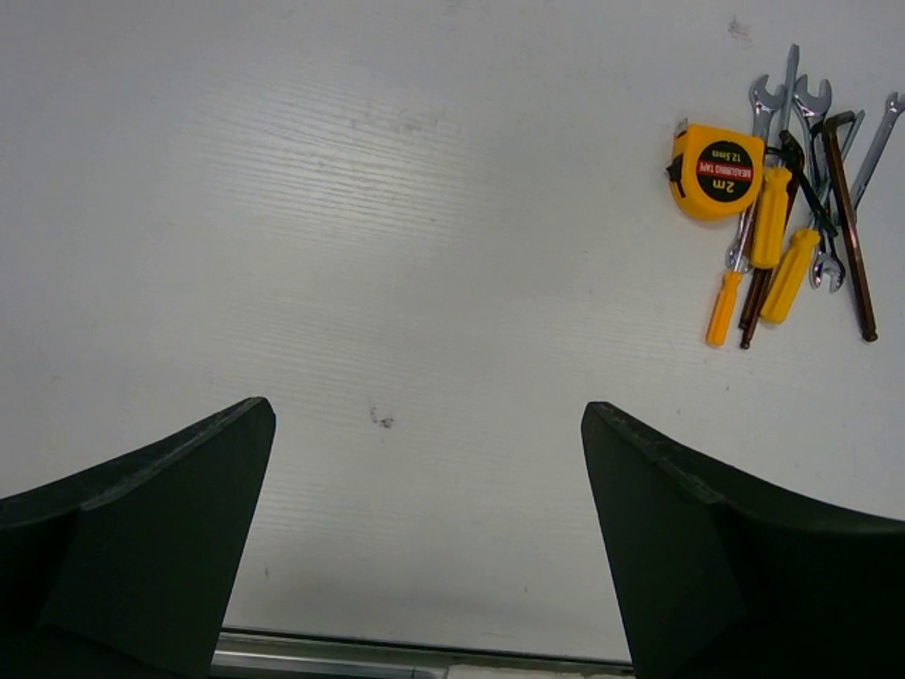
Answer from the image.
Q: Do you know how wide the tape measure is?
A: ~6 centimetres
